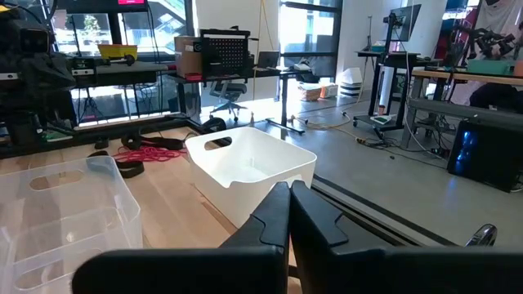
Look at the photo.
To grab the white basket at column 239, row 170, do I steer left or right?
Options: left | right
left
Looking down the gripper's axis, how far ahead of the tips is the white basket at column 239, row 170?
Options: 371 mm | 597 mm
371 mm
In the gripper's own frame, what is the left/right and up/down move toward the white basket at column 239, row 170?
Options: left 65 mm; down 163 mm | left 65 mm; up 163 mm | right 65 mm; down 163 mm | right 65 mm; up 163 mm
left 65 mm; down 163 mm
